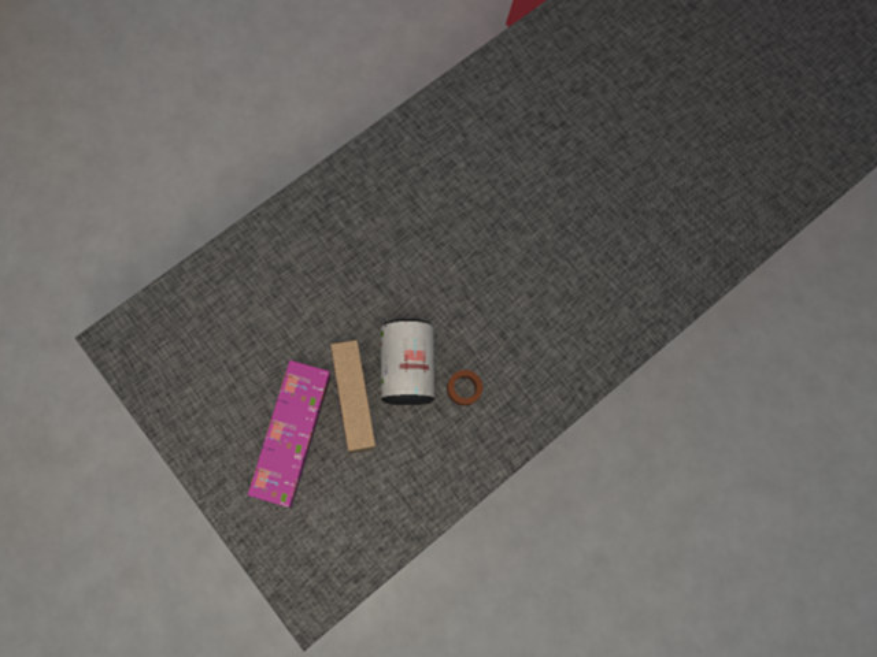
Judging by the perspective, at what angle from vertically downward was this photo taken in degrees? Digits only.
15
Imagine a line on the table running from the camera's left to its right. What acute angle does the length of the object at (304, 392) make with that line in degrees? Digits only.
76
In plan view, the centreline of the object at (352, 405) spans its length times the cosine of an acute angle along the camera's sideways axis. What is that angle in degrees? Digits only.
79
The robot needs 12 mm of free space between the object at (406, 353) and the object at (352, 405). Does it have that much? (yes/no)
Yes
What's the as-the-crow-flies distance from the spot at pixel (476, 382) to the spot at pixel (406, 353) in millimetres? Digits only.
120
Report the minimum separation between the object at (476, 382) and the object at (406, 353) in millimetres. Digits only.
24
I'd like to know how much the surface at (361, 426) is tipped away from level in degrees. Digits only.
0
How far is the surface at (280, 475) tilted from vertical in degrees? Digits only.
90
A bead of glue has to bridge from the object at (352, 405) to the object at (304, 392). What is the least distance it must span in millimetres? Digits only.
8
